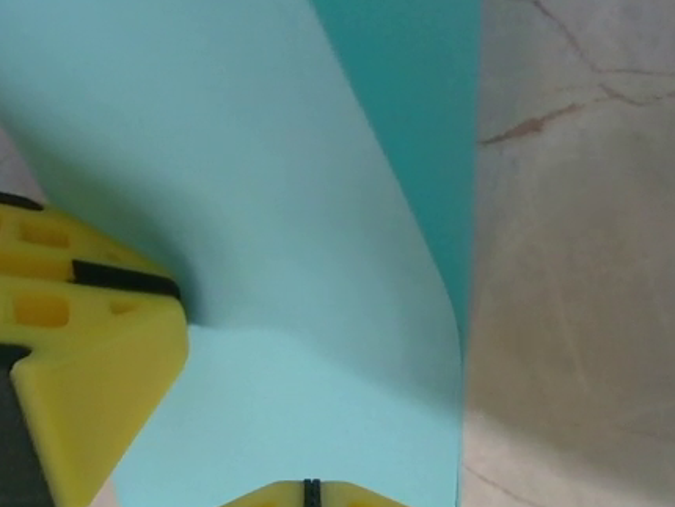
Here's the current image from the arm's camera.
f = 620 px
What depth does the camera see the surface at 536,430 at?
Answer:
0.097m
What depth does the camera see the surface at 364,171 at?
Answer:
0.097m
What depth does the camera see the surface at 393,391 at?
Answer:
0.109m
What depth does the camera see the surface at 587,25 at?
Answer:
0.076m
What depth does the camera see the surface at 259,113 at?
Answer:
0.103m
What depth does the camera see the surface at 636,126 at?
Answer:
0.077m
